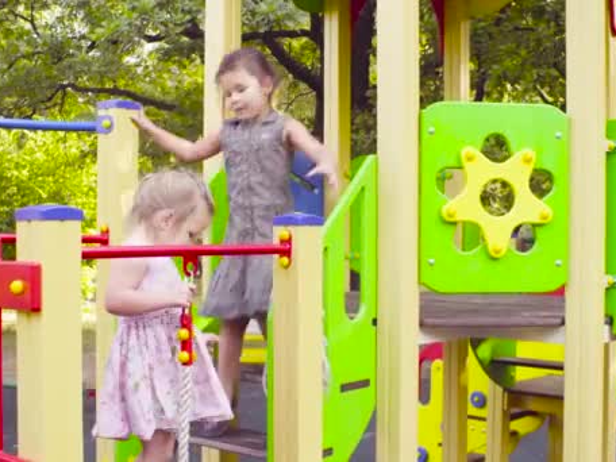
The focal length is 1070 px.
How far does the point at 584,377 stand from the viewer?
346cm

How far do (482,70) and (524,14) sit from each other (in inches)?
25.9

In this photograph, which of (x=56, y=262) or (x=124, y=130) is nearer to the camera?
(x=56, y=262)

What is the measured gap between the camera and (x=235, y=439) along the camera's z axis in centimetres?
354

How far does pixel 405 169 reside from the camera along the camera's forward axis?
3.28m

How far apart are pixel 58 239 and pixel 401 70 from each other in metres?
1.48

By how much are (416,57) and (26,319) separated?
1631 millimetres

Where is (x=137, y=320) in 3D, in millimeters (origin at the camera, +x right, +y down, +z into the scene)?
(-486, 256, 3060)

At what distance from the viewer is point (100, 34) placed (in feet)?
33.4

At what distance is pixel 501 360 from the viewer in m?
5.07

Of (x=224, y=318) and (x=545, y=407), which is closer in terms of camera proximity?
(x=224, y=318)

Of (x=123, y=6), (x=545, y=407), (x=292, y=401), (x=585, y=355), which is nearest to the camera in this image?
(x=292, y=401)

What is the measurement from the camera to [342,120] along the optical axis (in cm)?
501

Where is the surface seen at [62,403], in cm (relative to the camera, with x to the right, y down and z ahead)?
(-50, 35, 218)

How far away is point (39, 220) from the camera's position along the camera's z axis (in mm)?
2146

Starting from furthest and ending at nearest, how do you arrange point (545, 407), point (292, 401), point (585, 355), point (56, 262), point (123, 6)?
1. point (123, 6)
2. point (545, 407)
3. point (585, 355)
4. point (292, 401)
5. point (56, 262)

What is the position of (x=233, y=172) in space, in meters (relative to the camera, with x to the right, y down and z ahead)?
(-0.26, -0.21, 3.77)

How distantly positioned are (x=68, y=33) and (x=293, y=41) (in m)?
3.06

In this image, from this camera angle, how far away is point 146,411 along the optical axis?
3018 millimetres

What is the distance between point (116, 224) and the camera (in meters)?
4.04

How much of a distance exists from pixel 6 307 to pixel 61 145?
13.3m

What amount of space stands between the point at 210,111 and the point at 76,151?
10.6 meters

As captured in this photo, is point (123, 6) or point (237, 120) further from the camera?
point (123, 6)
